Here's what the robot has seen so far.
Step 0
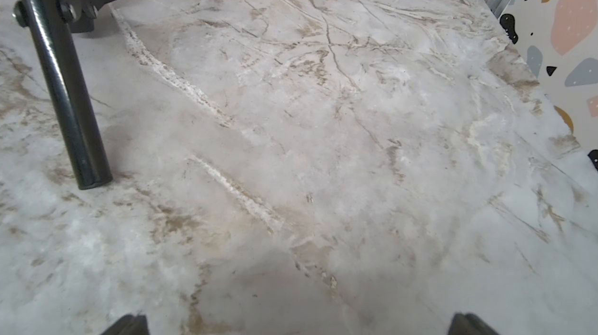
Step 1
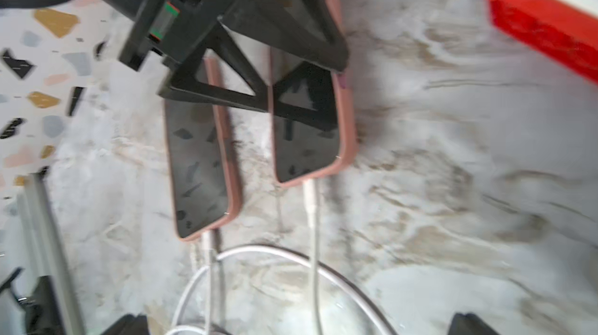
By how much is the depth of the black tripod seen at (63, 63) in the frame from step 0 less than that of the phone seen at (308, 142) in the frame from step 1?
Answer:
5.1 centimetres.
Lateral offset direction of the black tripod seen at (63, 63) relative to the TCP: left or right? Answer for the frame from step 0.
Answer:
Left.
